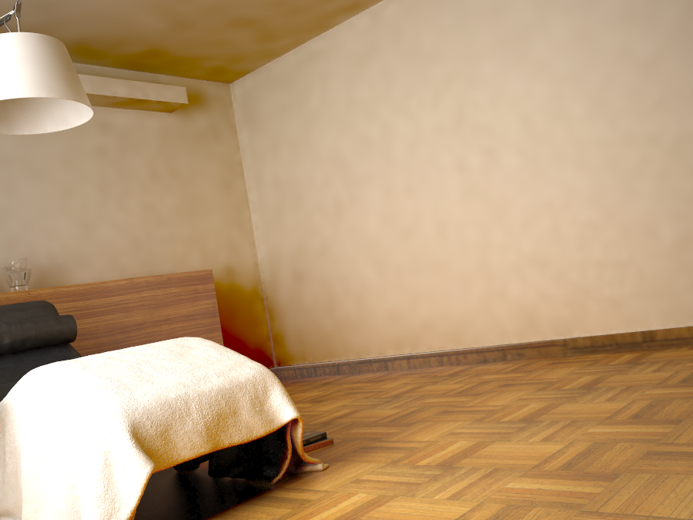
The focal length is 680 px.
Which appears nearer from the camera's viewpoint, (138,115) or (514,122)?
(514,122)

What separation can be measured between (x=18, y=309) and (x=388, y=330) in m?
2.38

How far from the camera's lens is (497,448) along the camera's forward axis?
86.3 inches

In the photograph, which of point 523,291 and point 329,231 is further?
point 329,231

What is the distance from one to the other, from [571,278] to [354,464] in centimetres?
199

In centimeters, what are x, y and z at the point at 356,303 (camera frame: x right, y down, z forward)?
(7, 31, 491)

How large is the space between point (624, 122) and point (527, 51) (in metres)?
0.72

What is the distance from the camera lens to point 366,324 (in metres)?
4.86

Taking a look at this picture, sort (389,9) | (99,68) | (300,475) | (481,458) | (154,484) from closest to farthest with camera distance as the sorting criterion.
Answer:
(481,458) < (300,475) < (154,484) < (389,9) < (99,68)

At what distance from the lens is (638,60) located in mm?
3435

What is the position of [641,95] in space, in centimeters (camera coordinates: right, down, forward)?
(153, -85, 344)

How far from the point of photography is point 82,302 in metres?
4.01

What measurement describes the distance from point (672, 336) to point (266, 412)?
230 centimetres

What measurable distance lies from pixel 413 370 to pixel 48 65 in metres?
2.92

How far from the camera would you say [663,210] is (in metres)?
3.44

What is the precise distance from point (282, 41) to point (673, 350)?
3.32 metres

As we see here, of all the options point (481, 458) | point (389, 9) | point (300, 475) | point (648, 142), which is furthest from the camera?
point (389, 9)

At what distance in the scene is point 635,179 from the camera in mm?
3511

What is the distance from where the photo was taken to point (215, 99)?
5.52 metres

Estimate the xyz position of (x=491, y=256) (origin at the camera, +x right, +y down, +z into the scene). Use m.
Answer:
(0.88, -0.02, 4.13)

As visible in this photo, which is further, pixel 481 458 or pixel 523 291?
pixel 523 291

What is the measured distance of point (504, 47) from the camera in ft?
12.9

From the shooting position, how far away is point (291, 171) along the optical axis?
17.2 ft
